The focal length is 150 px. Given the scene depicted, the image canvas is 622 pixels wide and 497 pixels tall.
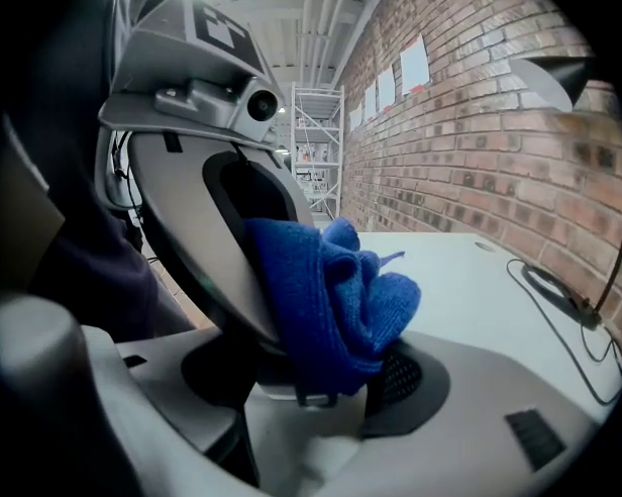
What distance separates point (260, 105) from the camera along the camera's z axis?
74 mm

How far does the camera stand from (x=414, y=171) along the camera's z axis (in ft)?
1.92

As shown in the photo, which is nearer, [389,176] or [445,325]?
[445,325]

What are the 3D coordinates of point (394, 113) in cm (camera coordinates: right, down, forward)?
(47.4, -76.9, 62.2)

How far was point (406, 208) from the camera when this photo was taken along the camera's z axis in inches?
26.88

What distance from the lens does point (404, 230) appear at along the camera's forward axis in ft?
2.33

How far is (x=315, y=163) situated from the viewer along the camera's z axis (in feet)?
5.39

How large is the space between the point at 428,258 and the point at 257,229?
0.26 meters

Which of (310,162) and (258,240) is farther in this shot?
(310,162)

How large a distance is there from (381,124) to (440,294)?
3.669 feet

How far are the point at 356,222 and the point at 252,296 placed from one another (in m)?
1.44

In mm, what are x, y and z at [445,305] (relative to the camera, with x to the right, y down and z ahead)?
(144, 63, 126)

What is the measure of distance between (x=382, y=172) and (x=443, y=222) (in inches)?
22.77

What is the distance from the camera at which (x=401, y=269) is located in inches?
7.48

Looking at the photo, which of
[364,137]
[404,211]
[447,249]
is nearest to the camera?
[447,249]

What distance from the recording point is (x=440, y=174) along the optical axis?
439mm

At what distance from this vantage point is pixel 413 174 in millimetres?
594

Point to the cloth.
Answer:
[336, 291]
